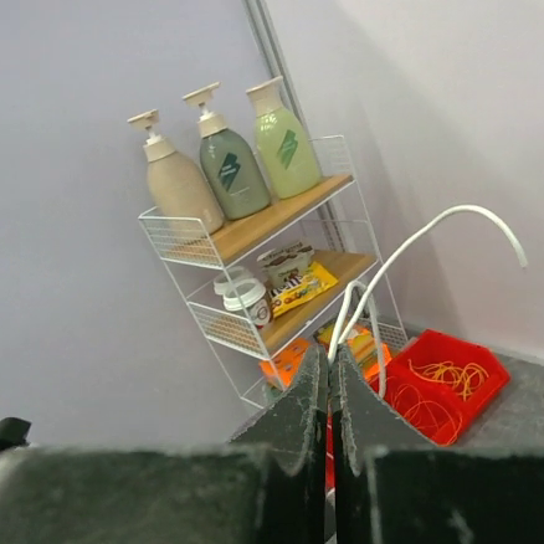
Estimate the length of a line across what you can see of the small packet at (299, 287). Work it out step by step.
Actual span ≈ 11.7 cm
Opposite edges: (272, 304), (327, 271)
Span in the image = √((327 - 272)² + (304 - 271)²) = 64 px
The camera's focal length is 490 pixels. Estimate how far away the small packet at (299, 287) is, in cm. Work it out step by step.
Depth = focal length · actual span / span in the image = 490 · 11.7 / 64 = 89.6 cm
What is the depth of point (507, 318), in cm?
93.6
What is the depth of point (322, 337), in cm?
100.0
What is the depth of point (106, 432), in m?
0.813
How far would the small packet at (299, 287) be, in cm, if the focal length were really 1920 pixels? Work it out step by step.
Depth = focal length · actual span / span in the image = 1920 · 11.7 / 64 = 351.0 cm
